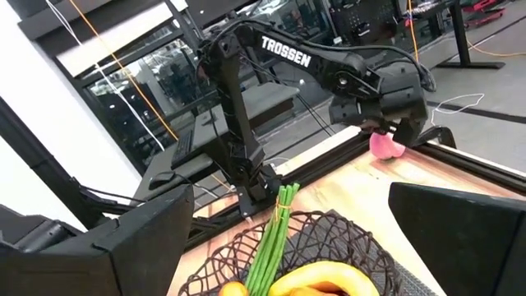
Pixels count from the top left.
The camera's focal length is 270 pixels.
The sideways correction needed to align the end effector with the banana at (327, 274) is 7 cm to the right.
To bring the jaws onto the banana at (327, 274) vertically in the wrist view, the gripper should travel 23 cm down.
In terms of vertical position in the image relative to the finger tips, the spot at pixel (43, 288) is further down.
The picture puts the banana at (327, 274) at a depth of 35 cm.
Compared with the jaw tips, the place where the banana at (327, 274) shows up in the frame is lower.
